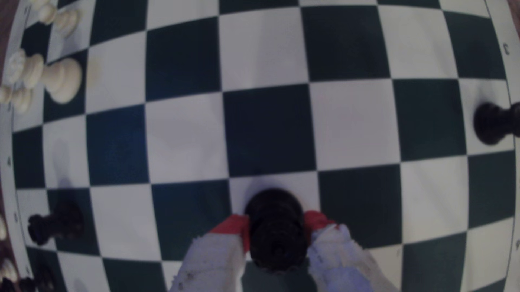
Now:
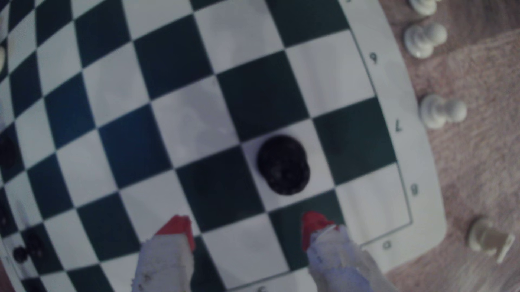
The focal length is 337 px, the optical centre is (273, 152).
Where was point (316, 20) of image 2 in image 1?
[498, 203]
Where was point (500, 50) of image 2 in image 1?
out of view
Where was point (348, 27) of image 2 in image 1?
[514, 214]
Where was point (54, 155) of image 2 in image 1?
[157, 264]
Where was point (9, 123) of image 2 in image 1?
[78, 186]
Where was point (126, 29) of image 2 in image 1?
[310, 148]
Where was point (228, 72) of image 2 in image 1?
[416, 244]
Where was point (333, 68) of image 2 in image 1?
[492, 253]
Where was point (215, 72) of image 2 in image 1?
[404, 242]
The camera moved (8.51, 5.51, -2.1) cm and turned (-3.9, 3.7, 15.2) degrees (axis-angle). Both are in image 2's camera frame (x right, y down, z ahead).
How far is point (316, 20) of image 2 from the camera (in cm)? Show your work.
Match in image 1: (498, 203)
Lens distortion: too large to triangulate
Estimated depth: about 15.8 cm
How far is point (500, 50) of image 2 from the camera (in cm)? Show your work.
Match in image 1: out of view, so can't triangulate
Estimated depth: about 16.1 cm
